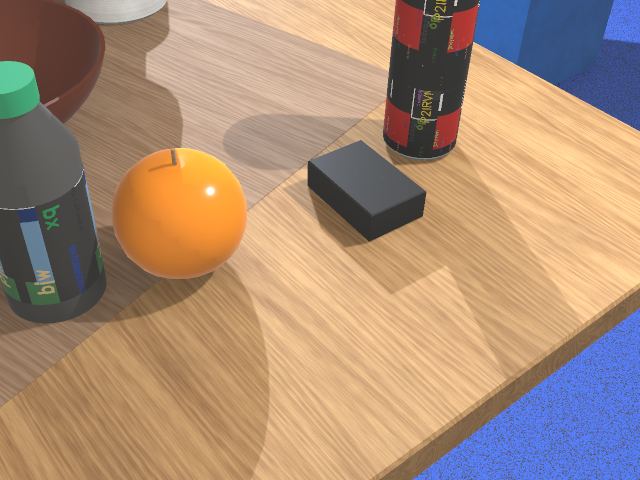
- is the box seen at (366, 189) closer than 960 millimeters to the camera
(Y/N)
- Y
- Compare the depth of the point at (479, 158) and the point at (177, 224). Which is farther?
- The point at (479, 158)
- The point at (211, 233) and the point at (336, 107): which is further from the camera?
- The point at (336, 107)
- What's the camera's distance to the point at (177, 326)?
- 449 millimeters
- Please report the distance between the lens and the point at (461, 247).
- 504 millimeters
